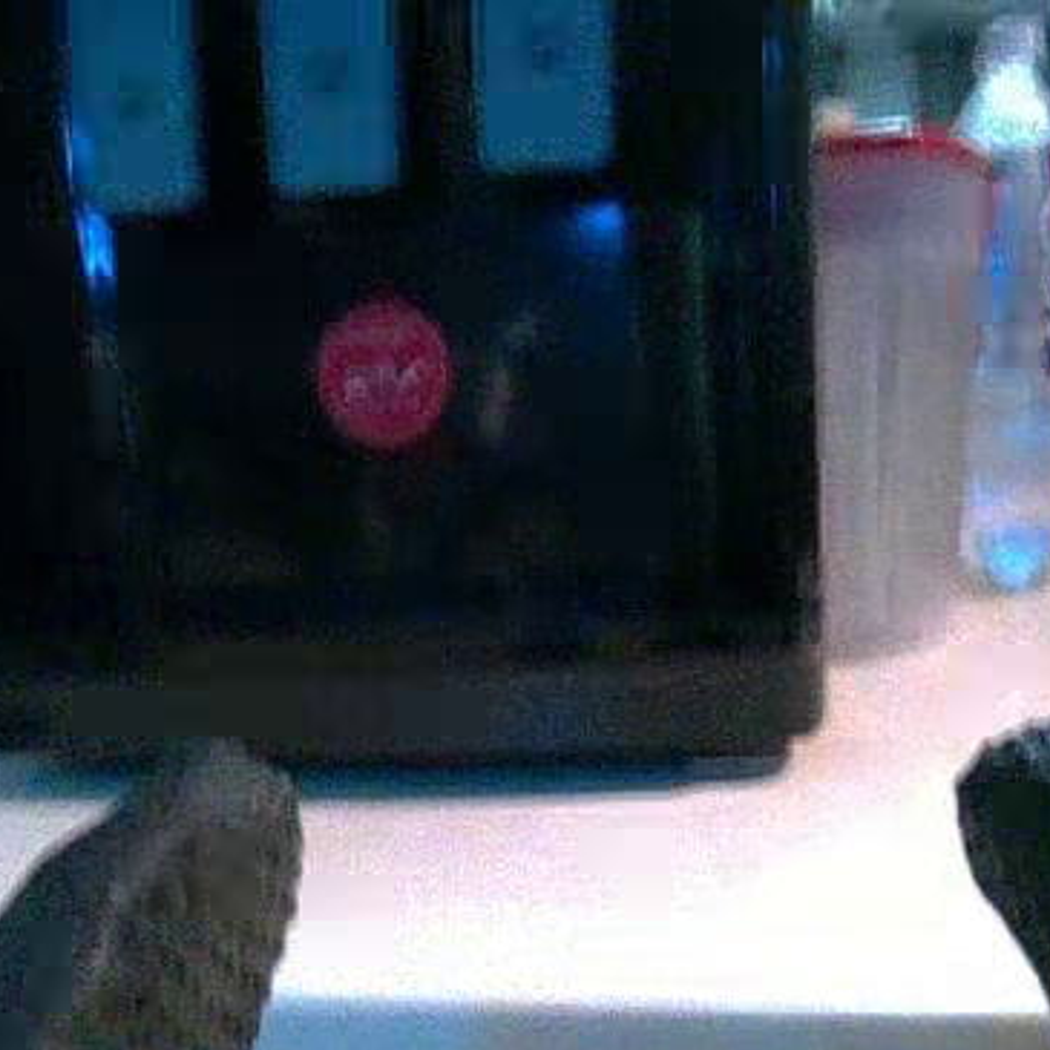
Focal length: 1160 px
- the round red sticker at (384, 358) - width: 4.5 cm
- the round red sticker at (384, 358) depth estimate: 38.3 cm
